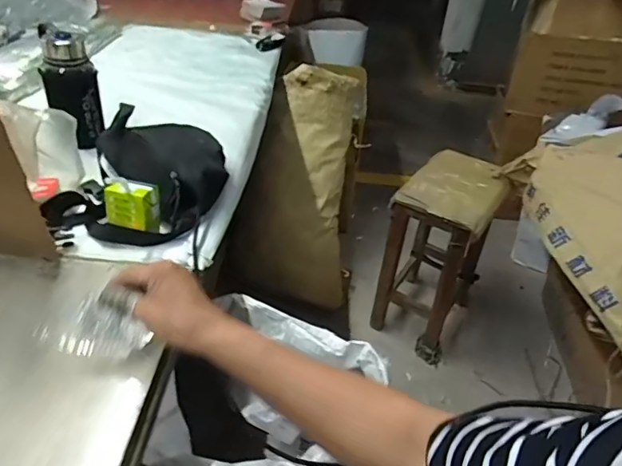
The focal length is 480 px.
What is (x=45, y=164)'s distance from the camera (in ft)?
2.326

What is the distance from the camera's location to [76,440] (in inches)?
16.18

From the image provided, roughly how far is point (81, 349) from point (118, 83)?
82.8 cm

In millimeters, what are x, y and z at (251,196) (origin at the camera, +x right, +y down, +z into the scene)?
(-177, -107, 1425)

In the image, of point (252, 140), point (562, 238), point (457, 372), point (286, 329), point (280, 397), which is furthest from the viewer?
point (457, 372)

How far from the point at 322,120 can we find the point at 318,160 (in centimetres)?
12.4

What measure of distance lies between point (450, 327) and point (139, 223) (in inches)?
55.34

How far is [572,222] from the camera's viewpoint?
1.110m

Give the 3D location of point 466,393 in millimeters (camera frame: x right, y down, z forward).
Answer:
(447, 462, 1387)

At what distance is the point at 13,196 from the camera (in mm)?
512

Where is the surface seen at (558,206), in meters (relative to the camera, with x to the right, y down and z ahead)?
(0.590, -0.064, 1.151)

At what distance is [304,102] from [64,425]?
117.9cm

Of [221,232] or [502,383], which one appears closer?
[221,232]

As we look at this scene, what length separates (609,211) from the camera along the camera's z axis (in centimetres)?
109.6

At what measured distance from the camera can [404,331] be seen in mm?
1568

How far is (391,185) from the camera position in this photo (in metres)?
2.552

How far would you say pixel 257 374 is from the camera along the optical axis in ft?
1.393

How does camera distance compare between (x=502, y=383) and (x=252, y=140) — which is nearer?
(x=252, y=140)

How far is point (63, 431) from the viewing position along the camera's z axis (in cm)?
41.7

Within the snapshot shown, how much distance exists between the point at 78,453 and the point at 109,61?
104.7 cm

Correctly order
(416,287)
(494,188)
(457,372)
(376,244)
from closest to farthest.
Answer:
(494,188) < (457,372) < (416,287) < (376,244)

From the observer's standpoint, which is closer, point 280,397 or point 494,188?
point 280,397

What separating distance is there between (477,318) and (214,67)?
4.006 feet
